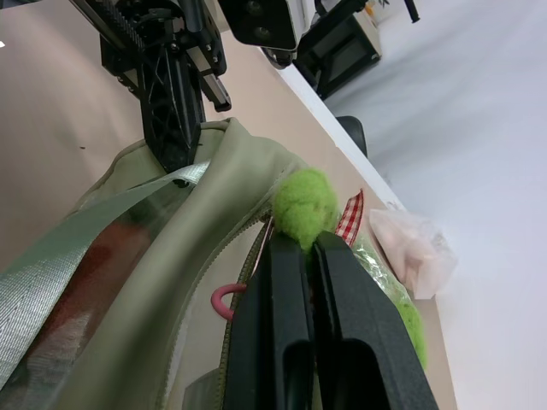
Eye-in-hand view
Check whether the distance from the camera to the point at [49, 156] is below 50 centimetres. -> Yes
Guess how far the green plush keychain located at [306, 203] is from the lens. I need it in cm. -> The green plush keychain located at [306, 203] sits about 9.3 centimetres away.
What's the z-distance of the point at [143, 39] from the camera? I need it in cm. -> Maybe 15.1 centimetres.
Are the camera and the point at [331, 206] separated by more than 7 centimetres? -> Yes
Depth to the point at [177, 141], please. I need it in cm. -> 15.0 centimetres.
